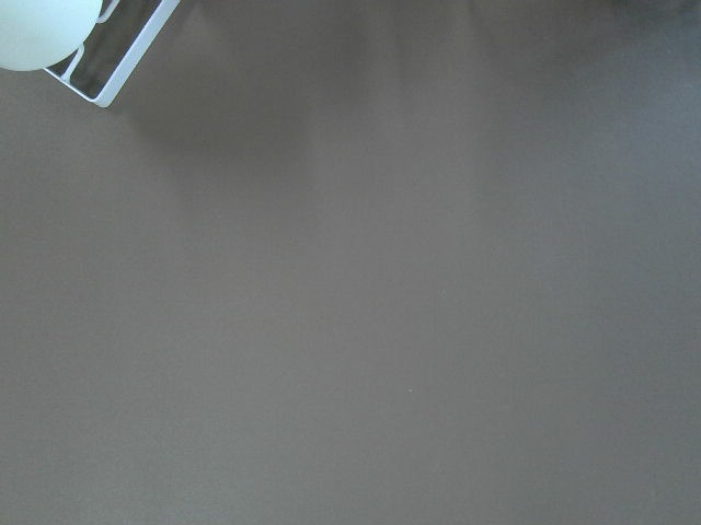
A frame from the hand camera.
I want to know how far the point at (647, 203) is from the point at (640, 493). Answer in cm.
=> about 18.2 cm
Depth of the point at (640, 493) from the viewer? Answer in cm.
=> about 31.9 cm
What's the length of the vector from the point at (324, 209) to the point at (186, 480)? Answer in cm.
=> about 19.5 cm
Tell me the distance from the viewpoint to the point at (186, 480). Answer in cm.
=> about 32.6 cm
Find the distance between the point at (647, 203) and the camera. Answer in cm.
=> about 31.3 cm
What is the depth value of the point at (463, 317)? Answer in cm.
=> about 31.8 cm
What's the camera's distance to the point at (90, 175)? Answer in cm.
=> about 32.1 cm
